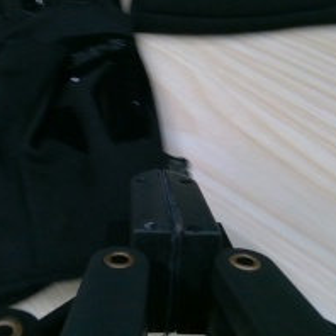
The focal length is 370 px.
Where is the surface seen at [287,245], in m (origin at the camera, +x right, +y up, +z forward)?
(0.043, -0.028, 0.141)

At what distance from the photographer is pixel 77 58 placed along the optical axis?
0.174m

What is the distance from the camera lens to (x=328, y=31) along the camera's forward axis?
0.203 m

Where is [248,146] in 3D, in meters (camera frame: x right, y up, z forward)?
(0.034, 0.009, 0.164)

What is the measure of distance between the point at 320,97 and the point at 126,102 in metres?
0.089

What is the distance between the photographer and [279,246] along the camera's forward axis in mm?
141

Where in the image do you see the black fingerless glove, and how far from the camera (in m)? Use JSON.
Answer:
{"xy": [36, 139], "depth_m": 0.146}

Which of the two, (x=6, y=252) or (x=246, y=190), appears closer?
(x=6, y=252)

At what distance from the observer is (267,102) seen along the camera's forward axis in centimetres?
17.7

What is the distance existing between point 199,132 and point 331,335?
4.69 inches

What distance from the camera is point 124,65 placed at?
174 millimetres

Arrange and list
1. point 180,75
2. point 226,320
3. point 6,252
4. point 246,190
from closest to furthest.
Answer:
1. point 226,320
2. point 6,252
3. point 246,190
4. point 180,75

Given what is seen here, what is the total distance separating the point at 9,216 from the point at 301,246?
107 mm

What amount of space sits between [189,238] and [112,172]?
0.074m

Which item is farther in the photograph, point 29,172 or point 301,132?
point 301,132

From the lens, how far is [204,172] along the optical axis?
15.6 cm

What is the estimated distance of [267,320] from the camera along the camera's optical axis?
2.21 inches

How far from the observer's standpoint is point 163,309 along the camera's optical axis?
0.075m
